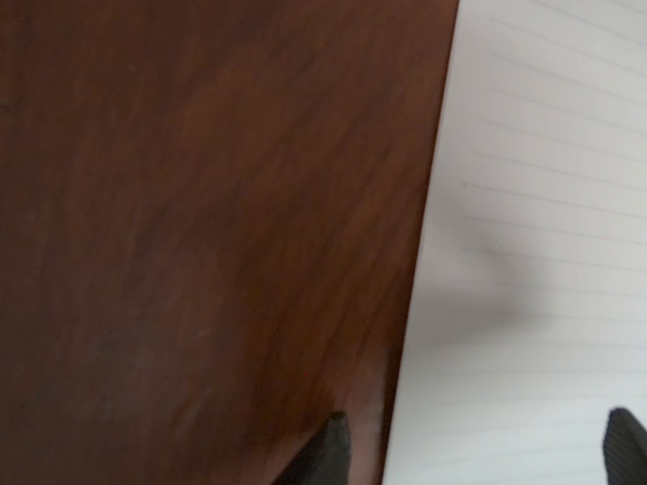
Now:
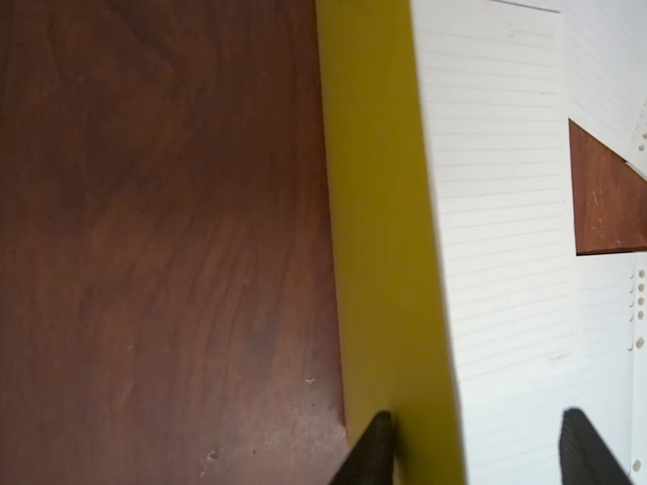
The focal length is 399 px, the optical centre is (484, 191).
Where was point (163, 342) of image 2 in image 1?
[247, 344]
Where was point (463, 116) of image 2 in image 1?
out of view
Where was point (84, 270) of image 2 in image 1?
[143, 185]
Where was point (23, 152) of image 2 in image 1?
out of view
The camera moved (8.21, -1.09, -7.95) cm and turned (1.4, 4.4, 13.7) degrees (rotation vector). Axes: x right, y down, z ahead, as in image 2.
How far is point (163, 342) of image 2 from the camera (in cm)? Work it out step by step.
Same point in image 1: (247, 344)
Lens distortion: small, but non-square pixels can throw off triangulation
Estimated depth ≈ 16.7 cm
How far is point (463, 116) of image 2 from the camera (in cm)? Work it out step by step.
Same point in image 1: out of view, so can't triangulate
Estimated depth ≈ 22.6 cm
